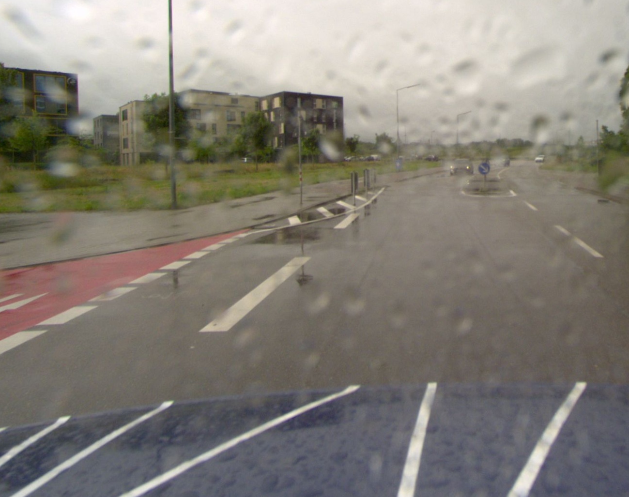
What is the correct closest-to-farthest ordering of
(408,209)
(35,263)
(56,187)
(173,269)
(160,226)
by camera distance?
(173,269) < (35,263) < (160,226) < (408,209) < (56,187)

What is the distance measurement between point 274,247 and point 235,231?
2.51 meters

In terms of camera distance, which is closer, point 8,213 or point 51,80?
point 8,213

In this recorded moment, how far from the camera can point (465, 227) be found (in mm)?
9931

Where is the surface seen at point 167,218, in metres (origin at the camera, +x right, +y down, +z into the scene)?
(-3.81, -0.94, 13.85)

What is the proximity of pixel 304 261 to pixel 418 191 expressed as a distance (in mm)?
13934

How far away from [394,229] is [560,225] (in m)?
3.89

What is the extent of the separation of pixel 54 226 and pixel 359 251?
921 centimetres

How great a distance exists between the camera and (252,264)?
25.6 feet

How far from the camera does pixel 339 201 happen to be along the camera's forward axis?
17407mm

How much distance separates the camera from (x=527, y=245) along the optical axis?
7.44 meters

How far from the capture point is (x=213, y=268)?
25.4 feet

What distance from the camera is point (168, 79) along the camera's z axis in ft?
47.1

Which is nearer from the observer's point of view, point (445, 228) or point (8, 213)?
point (445, 228)

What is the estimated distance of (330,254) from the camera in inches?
324

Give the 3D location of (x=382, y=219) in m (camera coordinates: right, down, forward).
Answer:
(1.92, -0.76, 11.95)

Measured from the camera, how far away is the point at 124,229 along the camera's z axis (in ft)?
40.9

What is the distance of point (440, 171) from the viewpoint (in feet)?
138

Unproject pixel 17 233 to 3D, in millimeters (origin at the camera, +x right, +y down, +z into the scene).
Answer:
(-6702, -566, 12907)

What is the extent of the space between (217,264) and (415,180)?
2408 cm

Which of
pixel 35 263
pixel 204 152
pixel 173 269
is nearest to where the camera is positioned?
pixel 173 269

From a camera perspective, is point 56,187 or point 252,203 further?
point 56,187

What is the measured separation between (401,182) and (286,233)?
61.2ft
